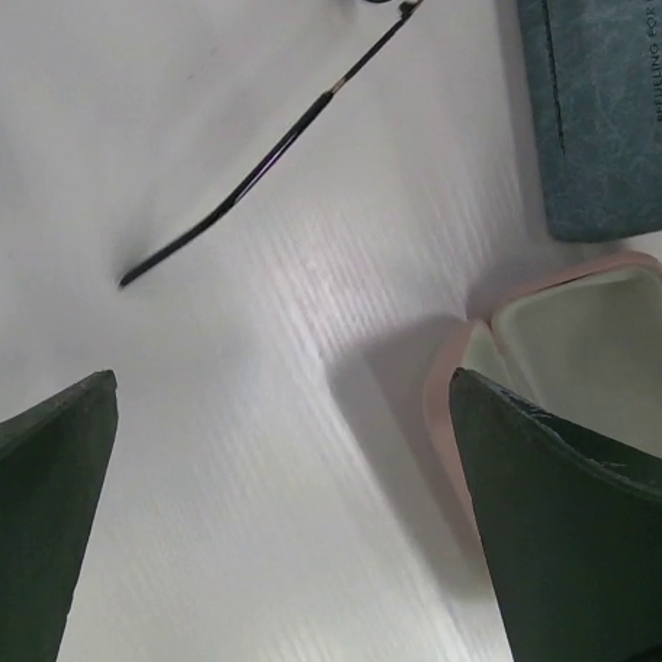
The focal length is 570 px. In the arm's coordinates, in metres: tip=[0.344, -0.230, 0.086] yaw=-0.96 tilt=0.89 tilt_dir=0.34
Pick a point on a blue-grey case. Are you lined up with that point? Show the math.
Blue-grey case: pixel (610, 31)
Where the gripper would land if lowered straight down: (225, 359)
Gap right in the picture ≈ 0.149 m
Gap up in the picture ≈ 0.129 m
Picture right, in the arm's axes = (cos(yaw), sin(yaw)) = (cos(-0.96), sin(-0.96)) = (0.574, -0.819)
Picture up, in the arm's axes = (-sin(yaw), cos(yaw)) = (0.819, 0.574)
Move = gap right × picture right + gap up × picture up = 0.149 × (0.574, -0.819) + 0.129 × (0.819, 0.574) = (0.191, -0.048) m
New position = tip + move = (0.344, -0.230) + (0.191, -0.048) = (0.535, -0.278) m
Length of the move = √(0.191² + (-0.048)²) = 0.197 m
Lined up (within 0.02 m)? 0.197 ≥ 0.02, so no
